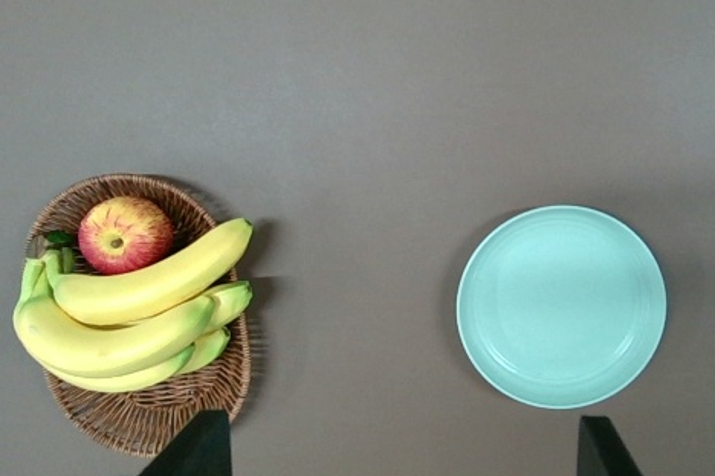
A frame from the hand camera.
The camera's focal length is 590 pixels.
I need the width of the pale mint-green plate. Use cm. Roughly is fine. 20 cm
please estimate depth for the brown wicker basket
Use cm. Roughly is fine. 59 cm
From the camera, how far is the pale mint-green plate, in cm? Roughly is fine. 58 cm
